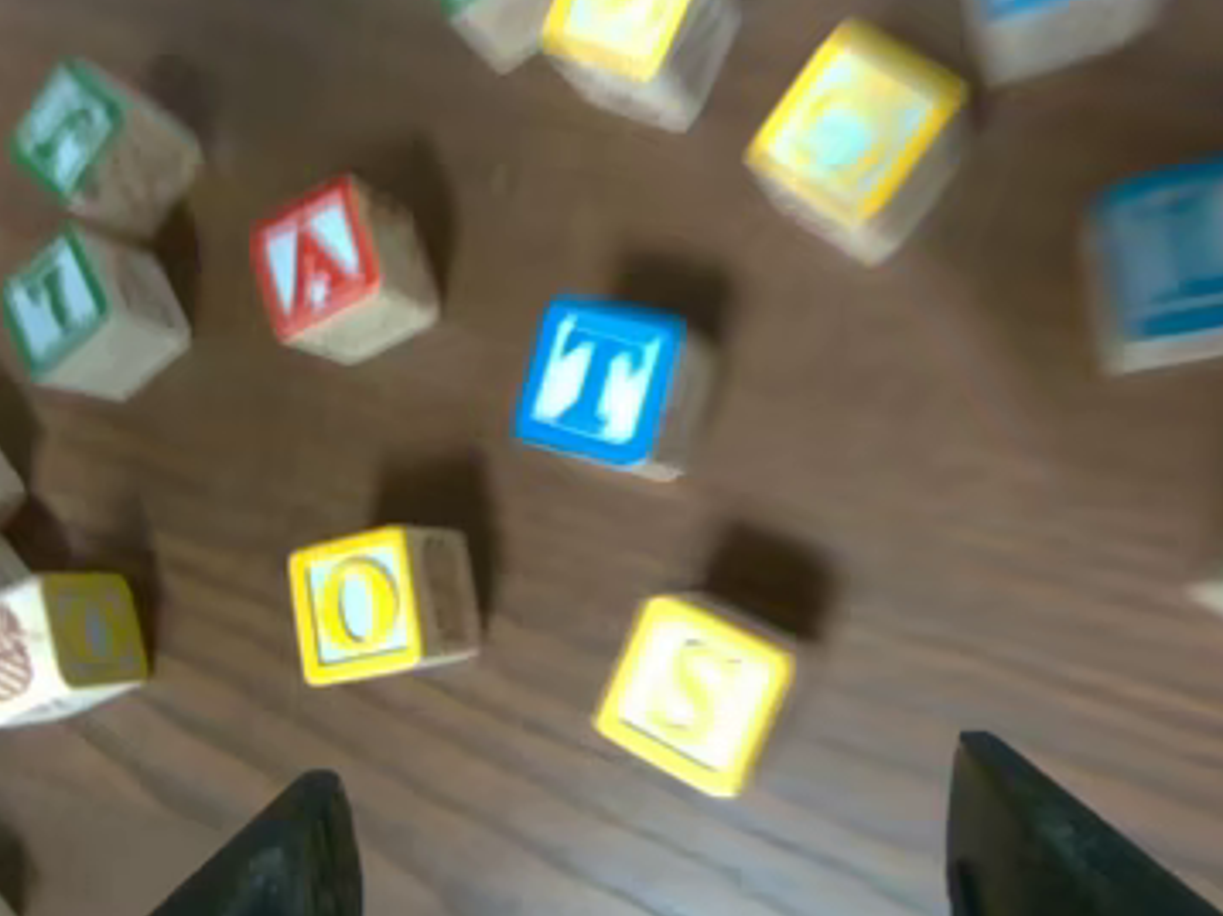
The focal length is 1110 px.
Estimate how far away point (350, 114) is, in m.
0.29
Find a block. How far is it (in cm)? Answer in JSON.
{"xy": [643, 11], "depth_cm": 23.5}
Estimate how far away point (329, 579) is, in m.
0.24
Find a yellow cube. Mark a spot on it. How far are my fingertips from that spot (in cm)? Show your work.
Where the fingertips would meet: pixel (618, 853), depth ~ 9.5 cm
Yellow cube: pixel (705, 671), depth ~ 21.4 cm
Forward = object depth - fingertip depth = 21.4 - 9.5 = 11.9 cm
Right of the fingertips ~ 1.6 cm
Down from the fingertips ~ 0.9 cm
Distance = sqrt(forward**2 + right**2 + down**2) = sqrt(11.9**2 + 1.6**2 + 0.9**2) = 12.0 cm
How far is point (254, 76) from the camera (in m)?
0.30
